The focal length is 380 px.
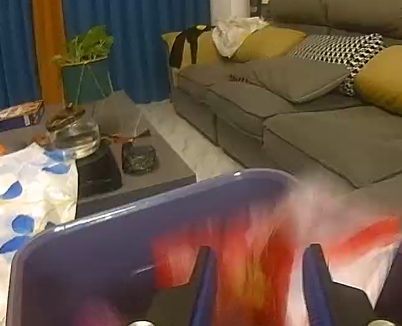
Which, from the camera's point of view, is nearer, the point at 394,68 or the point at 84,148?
the point at 84,148

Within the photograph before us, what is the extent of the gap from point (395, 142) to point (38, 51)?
111.57 inches

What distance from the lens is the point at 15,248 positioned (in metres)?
0.355

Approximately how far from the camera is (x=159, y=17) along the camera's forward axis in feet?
10.487

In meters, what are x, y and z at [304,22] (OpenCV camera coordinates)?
(0.678, -0.961, 2.394)

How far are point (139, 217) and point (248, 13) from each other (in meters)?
3.171

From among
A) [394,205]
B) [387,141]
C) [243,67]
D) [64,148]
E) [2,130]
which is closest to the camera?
[394,205]

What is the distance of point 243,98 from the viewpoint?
5.822 feet

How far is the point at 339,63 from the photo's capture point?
169.2cm

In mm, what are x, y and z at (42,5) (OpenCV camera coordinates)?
(-1355, -1290, 2812)

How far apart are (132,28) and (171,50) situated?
69.2 cm

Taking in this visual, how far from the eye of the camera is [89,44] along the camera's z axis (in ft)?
4.535

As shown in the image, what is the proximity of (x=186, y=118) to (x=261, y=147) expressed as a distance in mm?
1156

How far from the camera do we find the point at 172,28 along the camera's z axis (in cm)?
326.3

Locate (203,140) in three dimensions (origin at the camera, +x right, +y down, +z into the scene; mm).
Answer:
(17, -145, 2393)

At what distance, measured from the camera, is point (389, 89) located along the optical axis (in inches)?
55.37

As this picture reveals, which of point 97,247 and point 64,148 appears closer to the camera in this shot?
point 97,247

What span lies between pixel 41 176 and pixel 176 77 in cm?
223.4

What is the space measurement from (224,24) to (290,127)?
1555 mm

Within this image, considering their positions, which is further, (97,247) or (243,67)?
(243,67)

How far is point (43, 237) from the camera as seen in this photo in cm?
28.5

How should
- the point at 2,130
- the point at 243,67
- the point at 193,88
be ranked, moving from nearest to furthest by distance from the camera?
the point at 2,130 < the point at 243,67 < the point at 193,88

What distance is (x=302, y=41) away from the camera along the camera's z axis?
2.147m
